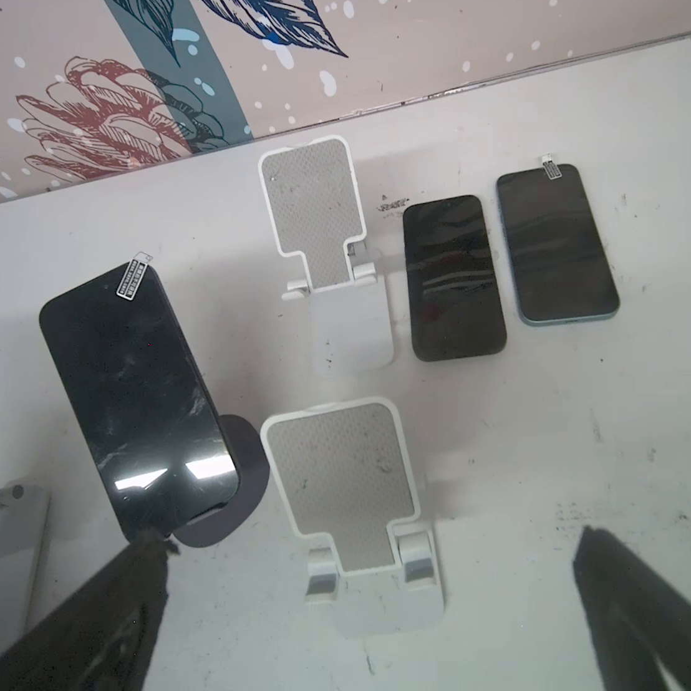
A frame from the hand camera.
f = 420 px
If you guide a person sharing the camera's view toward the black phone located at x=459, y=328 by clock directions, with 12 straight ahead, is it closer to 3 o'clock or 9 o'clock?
3 o'clock

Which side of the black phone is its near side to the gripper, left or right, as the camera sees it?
left

